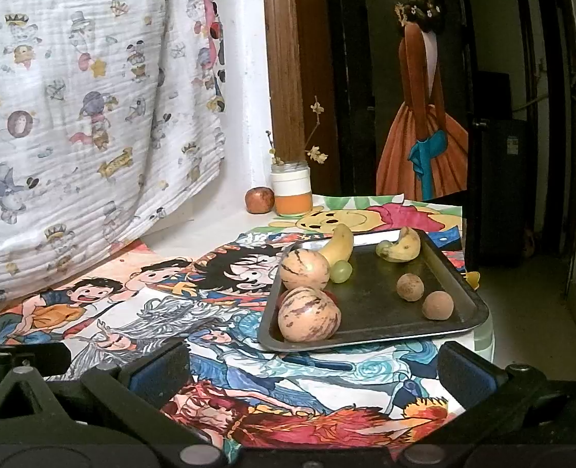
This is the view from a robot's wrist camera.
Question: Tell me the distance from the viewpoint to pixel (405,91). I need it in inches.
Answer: Around 46.0 in.

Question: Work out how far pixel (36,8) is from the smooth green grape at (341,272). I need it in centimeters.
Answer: Straight line: 54.5 cm.

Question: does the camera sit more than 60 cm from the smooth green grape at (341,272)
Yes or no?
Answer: No.

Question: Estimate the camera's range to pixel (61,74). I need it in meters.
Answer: 0.421 m or so.

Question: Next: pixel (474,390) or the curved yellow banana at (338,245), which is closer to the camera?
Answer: It looks like pixel (474,390) is nearer.

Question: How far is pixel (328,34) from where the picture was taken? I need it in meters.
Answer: About 0.956 m.

